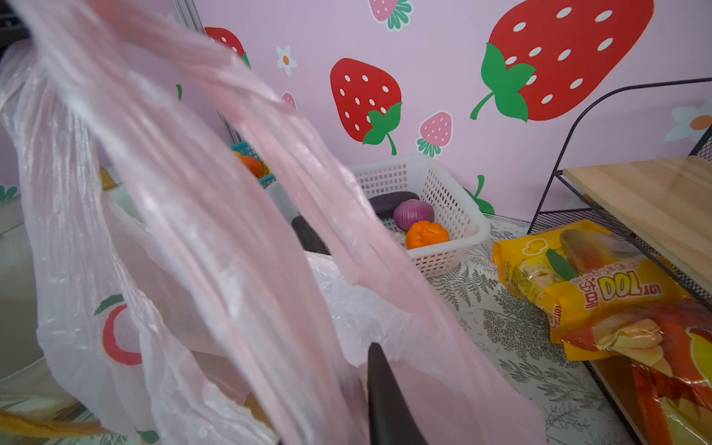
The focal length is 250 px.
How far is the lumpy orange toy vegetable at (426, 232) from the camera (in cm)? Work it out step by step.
Physical size ≈ 6.2 cm
Edges: (406, 237), (444, 229)
Apparent size = √((444 − 406)² + (237 − 229)²) = 39 px
Distance = focal length × physical size / apparent size = 250 × 6.2 / 39 = 39.7 cm
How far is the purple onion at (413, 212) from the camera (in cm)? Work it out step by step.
Physical size ≈ 7.2 cm
Edges: (393, 221), (431, 206)
Apparent size = √((431 − 393)² + (221 − 206)²) = 41 px
Distance = focal length × physical size / apparent size = 250 × 7.2 / 41 = 43.9 cm
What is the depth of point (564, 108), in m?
0.39
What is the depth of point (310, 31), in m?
0.54
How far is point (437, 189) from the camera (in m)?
0.47
